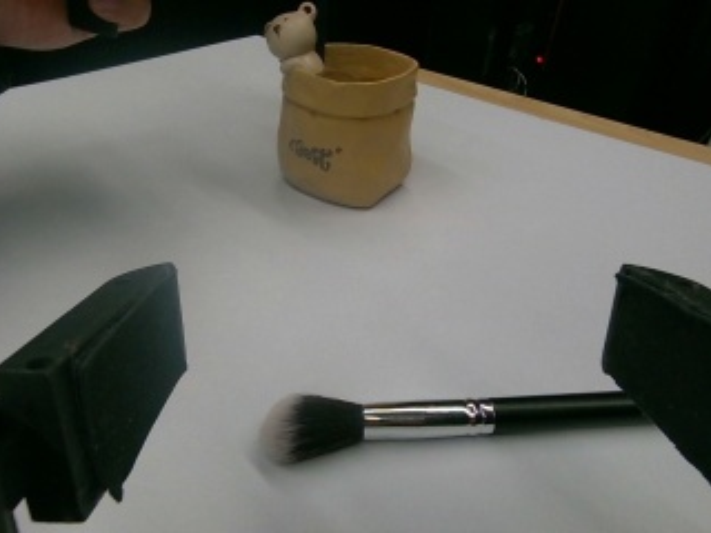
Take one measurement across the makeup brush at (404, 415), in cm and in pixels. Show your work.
True span ≈ 11.6 cm
Edge pixels: (260, 433), (582, 393)
Span in pixels = sqrt((582 - 260)^2 + (433 - 393)^2) = 324 px
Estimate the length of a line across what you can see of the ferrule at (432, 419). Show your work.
True span ≈ 4.4 cm
Edge pixels: (365, 421), (494, 418)
Span in pixels = sqrt((494 - 365)^2 + (421 - 418)^2) = 129 px
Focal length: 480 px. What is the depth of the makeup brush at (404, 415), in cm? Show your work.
Distance = focal length * true span / span in pixels = 480 * 11.6 / 324 = 17.2 cm
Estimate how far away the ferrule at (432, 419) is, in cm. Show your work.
Distance = focal length * true span / span in pixels = 480 * 4.4 / 129 = 16.4 cm
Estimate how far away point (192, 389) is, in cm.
18.9
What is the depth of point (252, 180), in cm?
32.2
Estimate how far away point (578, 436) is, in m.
0.17
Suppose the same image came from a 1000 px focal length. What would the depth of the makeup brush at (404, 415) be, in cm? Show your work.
Distance = focal length * true span / span in pixels = 1000 * 11.6 / 324 = 35.8 cm
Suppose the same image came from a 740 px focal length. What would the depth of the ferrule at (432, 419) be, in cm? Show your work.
Distance = focal length * true span / span in pixels = 740 * 4.4 / 129 = 25.2 cm
